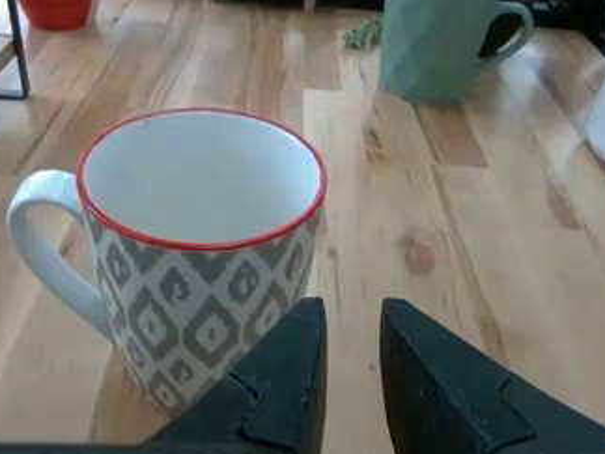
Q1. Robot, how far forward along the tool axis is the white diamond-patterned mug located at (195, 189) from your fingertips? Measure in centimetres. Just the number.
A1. 13.5

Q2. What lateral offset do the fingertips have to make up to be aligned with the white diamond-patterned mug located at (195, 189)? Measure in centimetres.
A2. left 5.5

